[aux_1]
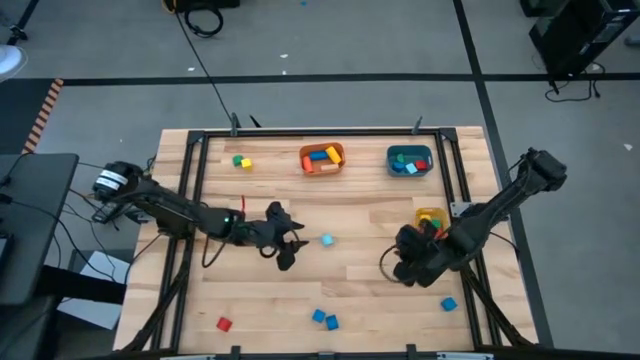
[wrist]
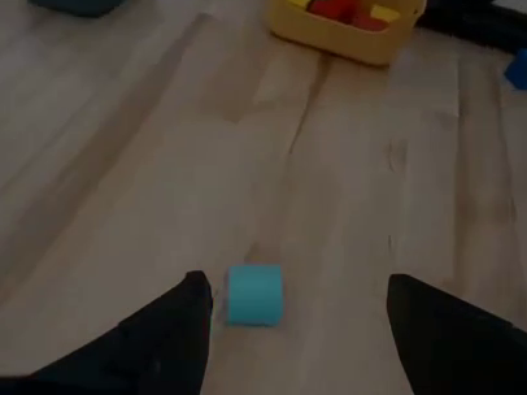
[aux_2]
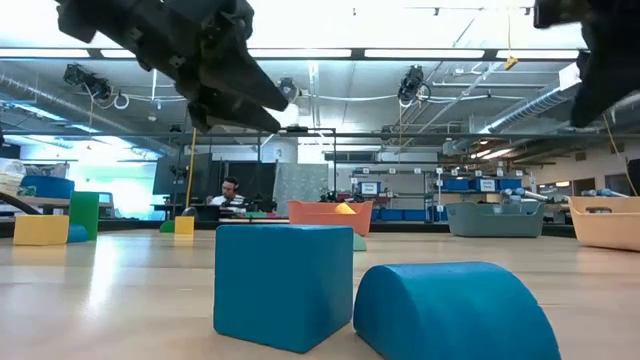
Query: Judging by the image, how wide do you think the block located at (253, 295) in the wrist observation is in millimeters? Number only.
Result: 30
